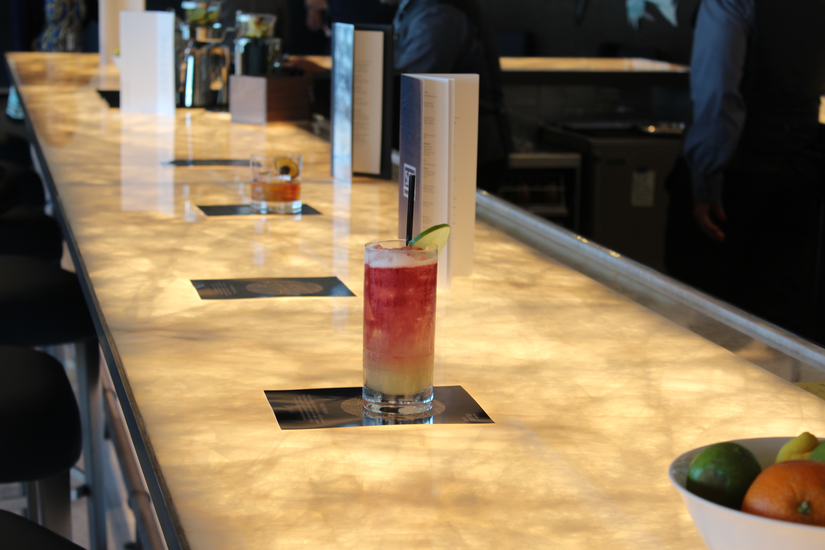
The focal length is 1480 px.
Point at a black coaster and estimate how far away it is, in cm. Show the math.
Position in the image: (355, 412)
Endpoints: (270, 406), (485, 412)
Span in the image = √((485 − 270)² + (412 − 406)²) = 215 px
True span ≈ 19.0 cm
Depth = focal length × true span / span in the image = 1480 × 19.0 / 215 = 130.8 cm
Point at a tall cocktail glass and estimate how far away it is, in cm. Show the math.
Position in the image: (399, 326)
Endpoints: (398, 414), (399, 241)
Span in the image = √((399 − 398)² + (414 − 241)²) = 173 px
True span ≈ 15.2 cm
Depth = focal length × true span / span in the image = 1480 × 15.2 / 173 = 130.0 cm
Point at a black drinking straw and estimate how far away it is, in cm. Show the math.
Position in the image: (410, 206)
Endpoints: (408, 245), (412, 174)
Span in the image = √((412 − 408)² + (245 − 174)²) = 71 px
True span ≈ 6.5 cm
Depth = focal length × true span / span in the image = 1480 × 6.5 / 71 = 135.5 cm
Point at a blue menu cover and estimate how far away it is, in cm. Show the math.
Position in the image: (410, 152)
Endpoints: (410, 76), (413, 234)
Span in the image = √((413 − 410)² + (234 − 76)²) = 158 px
True span ≈ 18.7 cm
Depth = focal length × true span / span in the image = 1480 × 18.7 / 158 = 175.2 cm
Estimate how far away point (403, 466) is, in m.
1.197
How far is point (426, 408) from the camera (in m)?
1.311
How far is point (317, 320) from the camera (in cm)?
156.5
